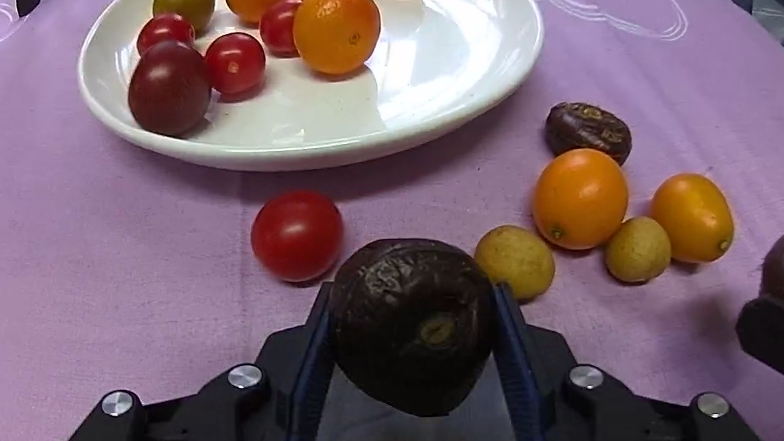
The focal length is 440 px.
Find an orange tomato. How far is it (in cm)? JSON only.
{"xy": [580, 202], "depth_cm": 14.8}
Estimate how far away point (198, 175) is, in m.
0.171
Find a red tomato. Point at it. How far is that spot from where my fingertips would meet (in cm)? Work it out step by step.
Where the fingertips would meet: at (413, 301), depth ≈ 13.1 cm
Red tomato: at (296, 230), depth ≈ 13.4 cm
Forward = object depth − fingertip depth = 13.4 − 13.1 = 0.3 cm
Right of the fingertips ≈ -3.7 cm
Down from the fingertips ≈ -2.1 cm
Total distance = √(forward² + right² + down²) = √(0.3² + (-3.7)² + (-2.1)²) = 4.3 cm
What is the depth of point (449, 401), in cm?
10.1
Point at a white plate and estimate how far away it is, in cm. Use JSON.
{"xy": [457, 45], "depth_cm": 23.7}
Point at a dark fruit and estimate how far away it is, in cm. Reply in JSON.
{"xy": [410, 304], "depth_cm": 9.6}
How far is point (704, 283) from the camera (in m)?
0.158
